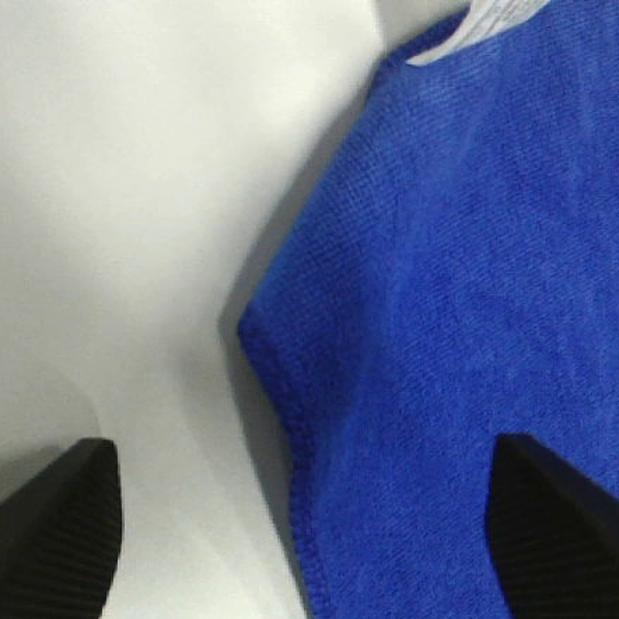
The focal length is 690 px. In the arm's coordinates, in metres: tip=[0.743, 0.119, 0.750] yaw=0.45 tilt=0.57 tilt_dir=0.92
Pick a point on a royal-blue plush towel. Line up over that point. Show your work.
Royal-blue plush towel: at (517, 255)
Going straight down, the gripper lands at: (241, 447)
Gap right in the image ≈ 0.078 m
Gap up in the image ≈ 0.039 m
Image right, in the arm's axes = (cos(yaw), sin(yaw)) = (cos(0.45), sin(0.45)) = (0.900, 0.435)
Image up, in the arm's axes = (-sin(yaw), cos(yaw)) = (-0.435, 0.900)
Move = gap right × image right + gap up × image up = 0.078 × (0.900, 0.435) + 0.039 × (-0.435, 0.900) = (0.053, 0.069) m
Target = tip + move = (0.743, 0.119) + (0.053, 0.069) = (0.796, 0.188) m
Length of the move = √(0.053² + 0.069²) = 0.087 m
Lined up before the move (within 0.02 m)? 0.087 ≥ 0.02, so no
